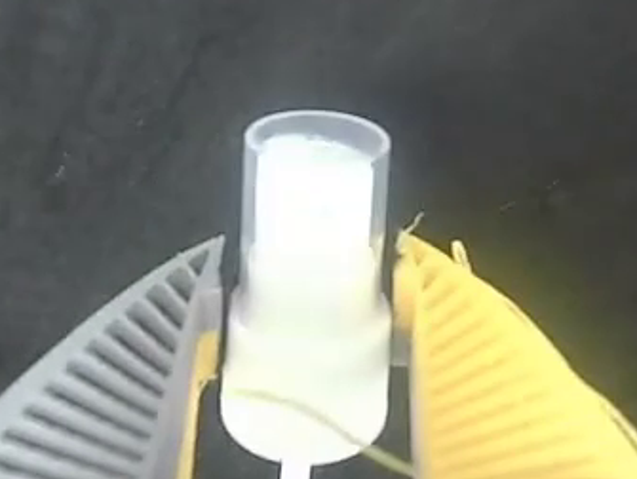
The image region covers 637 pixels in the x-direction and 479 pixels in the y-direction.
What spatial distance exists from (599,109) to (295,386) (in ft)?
0.198

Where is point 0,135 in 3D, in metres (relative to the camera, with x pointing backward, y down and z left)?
(-0.122, -0.015, 0.045)

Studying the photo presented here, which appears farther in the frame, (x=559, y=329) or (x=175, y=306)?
(x=559, y=329)

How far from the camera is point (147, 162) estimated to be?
0.126 metres

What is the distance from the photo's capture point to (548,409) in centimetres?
9.7

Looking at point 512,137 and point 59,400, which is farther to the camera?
point 512,137

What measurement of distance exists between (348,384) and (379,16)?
0.167 feet

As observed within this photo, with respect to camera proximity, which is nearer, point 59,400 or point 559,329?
point 59,400

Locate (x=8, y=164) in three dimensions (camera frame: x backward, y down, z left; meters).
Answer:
(-0.124, -0.011, 0.044)

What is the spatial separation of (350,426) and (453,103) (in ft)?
0.157

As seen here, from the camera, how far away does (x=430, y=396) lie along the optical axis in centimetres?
10.2

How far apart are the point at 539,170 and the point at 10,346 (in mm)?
85

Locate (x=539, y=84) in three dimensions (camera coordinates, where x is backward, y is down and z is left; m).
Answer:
(-0.125, -0.023, -0.033)

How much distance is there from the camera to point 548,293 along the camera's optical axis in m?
0.140

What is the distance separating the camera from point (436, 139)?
0.127 meters

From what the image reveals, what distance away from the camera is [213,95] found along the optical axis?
12.3 centimetres

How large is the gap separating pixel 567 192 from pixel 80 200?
7.3 centimetres

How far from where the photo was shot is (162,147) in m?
0.125

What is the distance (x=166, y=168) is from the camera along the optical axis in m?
0.126

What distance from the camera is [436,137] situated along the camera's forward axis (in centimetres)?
12.7

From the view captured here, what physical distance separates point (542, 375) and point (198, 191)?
5.6 cm
